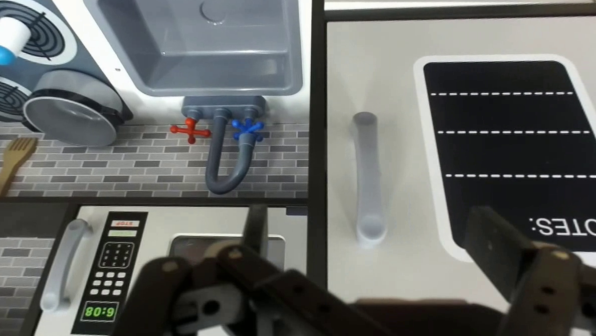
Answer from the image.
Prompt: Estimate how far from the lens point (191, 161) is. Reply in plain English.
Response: Point (191, 161) sits 60.5 cm from the camera.

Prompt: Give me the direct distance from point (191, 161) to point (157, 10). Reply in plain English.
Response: Measured in 3D, the distance from point (191, 161) to point (157, 10) is 22.8 cm.

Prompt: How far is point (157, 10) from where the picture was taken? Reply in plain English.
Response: Looking through the camera, point (157, 10) is about 53.4 cm away.

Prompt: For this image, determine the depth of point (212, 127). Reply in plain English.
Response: The distance between the camera and point (212, 127) comes out to 58.8 cm.

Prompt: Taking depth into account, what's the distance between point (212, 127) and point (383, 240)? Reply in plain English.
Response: Point (383, 240) lies at a distance from point (212, 127) of about 41.2 cm.

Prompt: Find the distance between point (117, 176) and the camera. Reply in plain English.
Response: The scene depth at point (117, 176) is 60.8 cm.

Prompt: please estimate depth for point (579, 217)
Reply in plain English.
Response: Relative to the camera, point (579, 217) sits at a depth of 24.1 cm.

